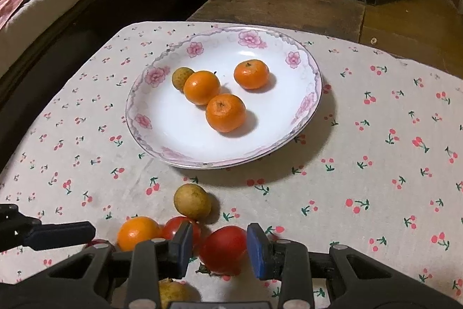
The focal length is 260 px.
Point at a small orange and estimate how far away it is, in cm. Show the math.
Position in the image: (201, 85)
Opposite edges: (187, 99), (215, 75)
Apparent size = √((215 - 187)² + (99 - 75)²) = 37 px
Actual size ≈ 3.5 cm
Depth = focal length × actual size / apparent size = 260 × 3.5 / 37 = 24.6 cm
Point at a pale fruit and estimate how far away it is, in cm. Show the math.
Position in the image: (192, 202)
Opposite edges: (175, 192), (210, 210)
Apparent size = √((210 - 175)² + (210 - 192)²) = 39 px
Actual size ≈ 3.0 cm
Depth = focal length × actual size / apparent size = 260 × 3.0 / 39 = 20.0 cm
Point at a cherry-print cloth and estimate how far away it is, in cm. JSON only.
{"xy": [391, 171], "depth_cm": 18.7}
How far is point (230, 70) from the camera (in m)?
0.278
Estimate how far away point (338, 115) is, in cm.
22.6
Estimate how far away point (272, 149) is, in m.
0.185
